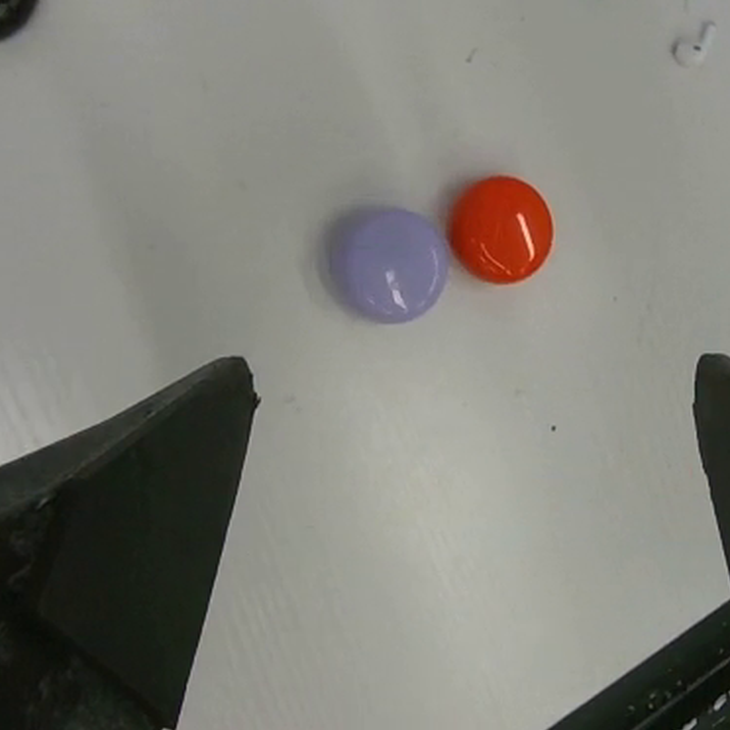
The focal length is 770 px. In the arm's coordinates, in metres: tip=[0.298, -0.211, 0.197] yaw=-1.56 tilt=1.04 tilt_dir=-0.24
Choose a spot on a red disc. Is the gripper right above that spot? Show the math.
Red disc: at (501, 216)
Going straight down, the gripper lands at: (299, 366)
Error right in the image ≈ 0.083 m
Error up in the image ≈ 0.064 m
Image right, in the arm's axes = (cos(yaw), sin(yaw)) = (cos(-1.56), sin(-1.56)) = (0.011, -1.000)
Image up, in the arm's axes = (-sin(yaw), cos(yaw)) = (1.000, 0.011)
Move = error right × image right + error up × image up = 0.083 × (0.011, -1.000) + 0.064 × (1.000, 0.011) = (0.065, -0.082) m
New position = tip + move = (0.298, -0.211) + (0.065, -0.082) = (0.363, -0.293) m
Length of the move = √(0.065² + (-0.082)²) = 0.105 m
Lined up (within 0.02 m)? 0.105 ≥ 0.02, so no
